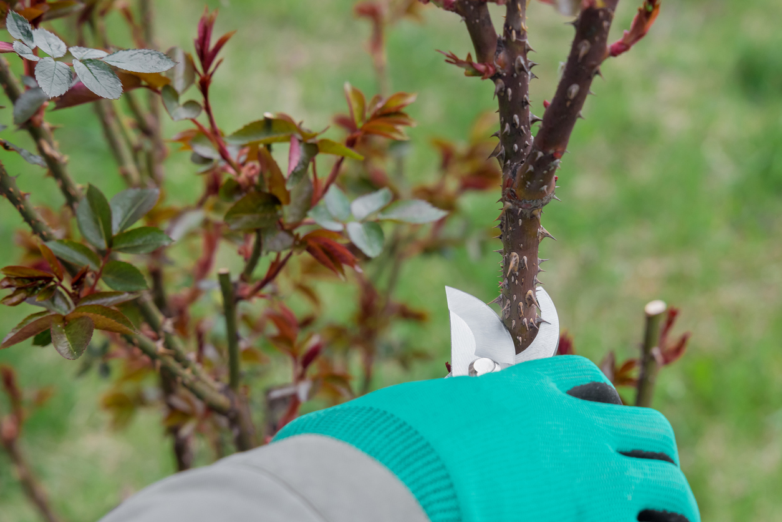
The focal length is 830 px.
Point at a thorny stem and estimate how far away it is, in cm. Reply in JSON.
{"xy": [230, 326], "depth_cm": 48.1}
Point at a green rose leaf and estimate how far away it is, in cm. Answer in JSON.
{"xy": [140, 60], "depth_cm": 34.7}
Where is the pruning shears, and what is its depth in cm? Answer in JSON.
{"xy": [493, 336], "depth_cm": 41.4}
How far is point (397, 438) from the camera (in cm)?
37.0
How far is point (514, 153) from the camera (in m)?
0.365
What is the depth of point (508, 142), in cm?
36.5
